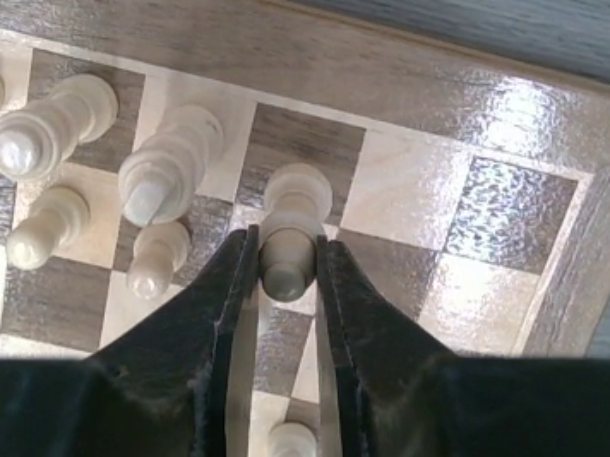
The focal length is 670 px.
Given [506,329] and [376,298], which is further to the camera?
[506,329]

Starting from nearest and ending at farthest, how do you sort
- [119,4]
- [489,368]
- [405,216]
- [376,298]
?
[489,368] < [376,298] < [119,4] < [405,216]

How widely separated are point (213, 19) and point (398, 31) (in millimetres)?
50

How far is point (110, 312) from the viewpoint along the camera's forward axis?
0.666 ft

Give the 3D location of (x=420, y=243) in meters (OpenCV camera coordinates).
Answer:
(0.033, 0.004, 0.193)

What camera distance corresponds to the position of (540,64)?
197 millimetres

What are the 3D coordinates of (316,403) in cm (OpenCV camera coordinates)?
(0.3, 5.4, 21.4)

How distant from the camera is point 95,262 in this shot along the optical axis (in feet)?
0.645

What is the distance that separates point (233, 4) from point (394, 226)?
7.5cm

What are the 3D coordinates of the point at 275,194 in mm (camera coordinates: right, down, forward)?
(-8, -9, 170)

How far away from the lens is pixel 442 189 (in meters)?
0.187

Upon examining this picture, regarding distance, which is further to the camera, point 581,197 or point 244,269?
point 581,197

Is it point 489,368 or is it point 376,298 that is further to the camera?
point 376,298

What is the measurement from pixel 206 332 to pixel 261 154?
100 millimetres

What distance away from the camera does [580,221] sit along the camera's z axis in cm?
19.0

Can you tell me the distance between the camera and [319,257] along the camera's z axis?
0.423ft

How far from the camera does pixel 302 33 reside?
0.171m

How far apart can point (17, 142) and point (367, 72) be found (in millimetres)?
88

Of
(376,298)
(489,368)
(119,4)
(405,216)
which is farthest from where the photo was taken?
(405,216)

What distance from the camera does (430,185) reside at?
0.612 ft

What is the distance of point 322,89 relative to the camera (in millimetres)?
176

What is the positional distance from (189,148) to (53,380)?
0.384 ft

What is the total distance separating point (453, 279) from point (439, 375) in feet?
0.541
